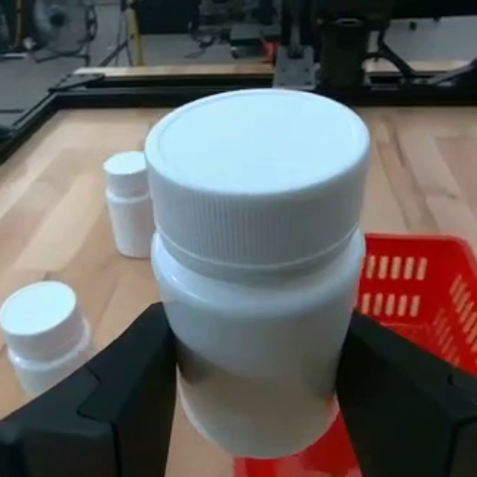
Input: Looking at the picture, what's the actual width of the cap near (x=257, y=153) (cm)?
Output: 3.1 centimetres.
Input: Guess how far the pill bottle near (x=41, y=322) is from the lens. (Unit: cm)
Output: 20.8 centimetres.
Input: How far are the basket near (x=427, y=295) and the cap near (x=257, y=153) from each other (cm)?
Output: 23.8 centimetres.
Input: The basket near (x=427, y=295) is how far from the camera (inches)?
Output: 10.7 inches.
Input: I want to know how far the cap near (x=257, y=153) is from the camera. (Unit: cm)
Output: 6.9 centimetres.
